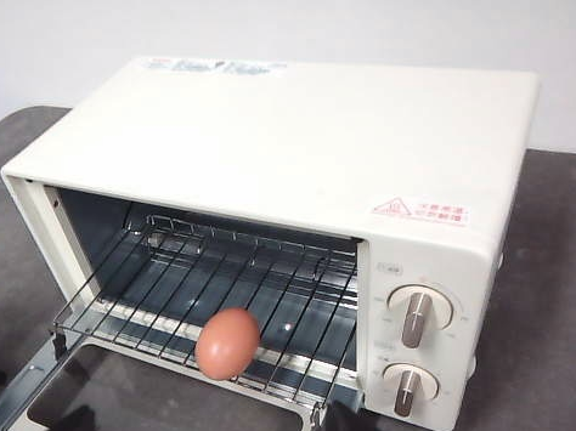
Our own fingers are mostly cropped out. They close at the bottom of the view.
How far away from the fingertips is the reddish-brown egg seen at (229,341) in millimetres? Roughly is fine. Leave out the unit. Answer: 283
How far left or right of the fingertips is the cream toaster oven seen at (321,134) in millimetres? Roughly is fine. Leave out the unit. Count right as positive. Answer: 79
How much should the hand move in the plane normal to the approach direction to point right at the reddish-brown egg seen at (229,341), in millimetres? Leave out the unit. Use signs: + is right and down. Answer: (15, 111)
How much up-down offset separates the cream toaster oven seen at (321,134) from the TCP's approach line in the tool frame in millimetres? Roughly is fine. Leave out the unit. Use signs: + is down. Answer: -34
